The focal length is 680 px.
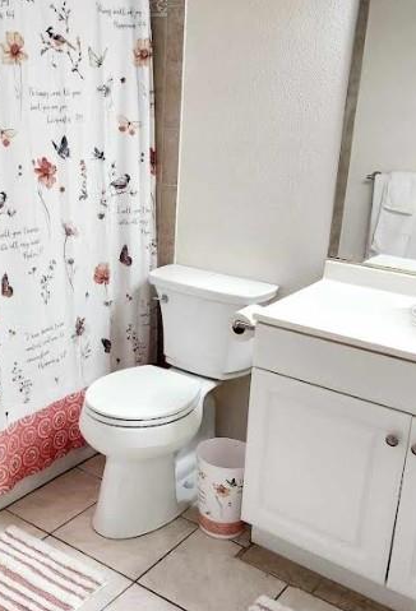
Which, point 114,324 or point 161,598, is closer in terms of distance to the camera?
point 161,598

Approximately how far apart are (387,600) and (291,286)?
102cm

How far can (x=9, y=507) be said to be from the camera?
2.32 metres

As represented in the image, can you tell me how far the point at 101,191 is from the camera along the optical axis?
2.37 m

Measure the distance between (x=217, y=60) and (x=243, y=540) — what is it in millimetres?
1610

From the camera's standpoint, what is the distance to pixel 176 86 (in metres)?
2.45

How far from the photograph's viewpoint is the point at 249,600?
197 centimetres

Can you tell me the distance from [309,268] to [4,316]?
1012mm

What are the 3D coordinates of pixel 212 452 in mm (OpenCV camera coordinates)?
(15, 513, 2365)

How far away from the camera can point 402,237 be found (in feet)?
6.94

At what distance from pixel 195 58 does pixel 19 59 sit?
26.0 inches

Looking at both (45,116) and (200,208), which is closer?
(45,116)

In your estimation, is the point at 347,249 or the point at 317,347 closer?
the point at 317,347

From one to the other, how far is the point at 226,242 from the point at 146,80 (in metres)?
0.65

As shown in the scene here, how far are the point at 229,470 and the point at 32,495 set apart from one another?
75 cm

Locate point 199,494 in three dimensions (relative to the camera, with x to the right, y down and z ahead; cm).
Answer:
(-3, 63, 226)

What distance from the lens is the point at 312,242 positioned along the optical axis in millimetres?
2269

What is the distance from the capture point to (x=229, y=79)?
7.59 feet

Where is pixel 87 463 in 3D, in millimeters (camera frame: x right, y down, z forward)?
(-471, 618, 2618)

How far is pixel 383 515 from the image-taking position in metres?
1.83

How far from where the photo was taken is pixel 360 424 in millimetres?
1813
